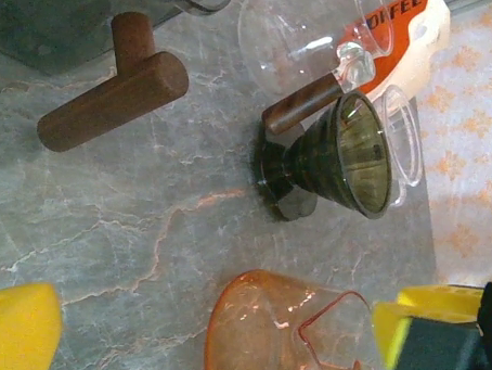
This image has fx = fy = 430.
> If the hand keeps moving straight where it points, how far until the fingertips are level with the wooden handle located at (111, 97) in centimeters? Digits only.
9.2
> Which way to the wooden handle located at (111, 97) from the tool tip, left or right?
left
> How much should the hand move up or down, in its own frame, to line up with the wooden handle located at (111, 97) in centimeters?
up: 1.5
